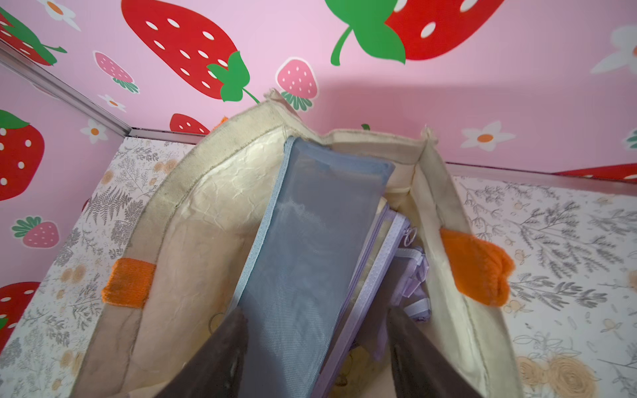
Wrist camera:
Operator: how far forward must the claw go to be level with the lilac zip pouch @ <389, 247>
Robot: around 0.12 m
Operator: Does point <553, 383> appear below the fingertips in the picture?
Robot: yes
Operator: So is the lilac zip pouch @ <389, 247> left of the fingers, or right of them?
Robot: right
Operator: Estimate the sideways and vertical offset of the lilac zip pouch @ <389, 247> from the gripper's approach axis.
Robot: right 0.08 m; down 0.06 m
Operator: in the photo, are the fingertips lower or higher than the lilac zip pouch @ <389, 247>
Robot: lower
